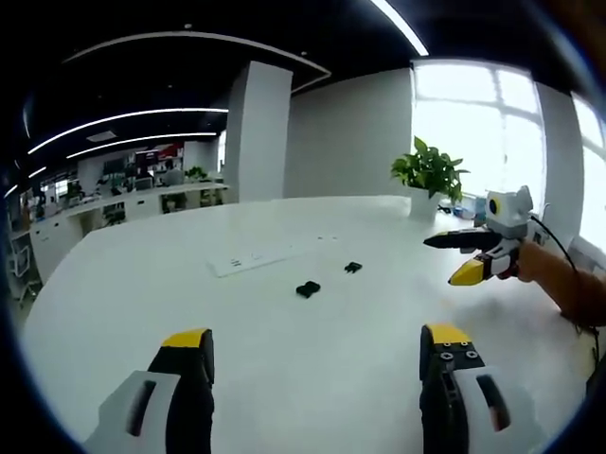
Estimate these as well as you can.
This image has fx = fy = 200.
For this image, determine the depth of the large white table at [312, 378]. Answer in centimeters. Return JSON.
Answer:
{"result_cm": 13.3}
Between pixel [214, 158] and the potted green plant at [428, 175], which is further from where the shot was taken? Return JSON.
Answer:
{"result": "pixel [214, 158]"}
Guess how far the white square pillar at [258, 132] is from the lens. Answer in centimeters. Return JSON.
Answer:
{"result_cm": 232.4}
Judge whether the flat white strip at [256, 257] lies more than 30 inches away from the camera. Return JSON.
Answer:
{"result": false}
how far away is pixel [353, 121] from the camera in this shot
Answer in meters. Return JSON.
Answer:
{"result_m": 2.504}
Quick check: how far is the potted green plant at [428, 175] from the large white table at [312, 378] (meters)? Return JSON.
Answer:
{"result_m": 0.845}
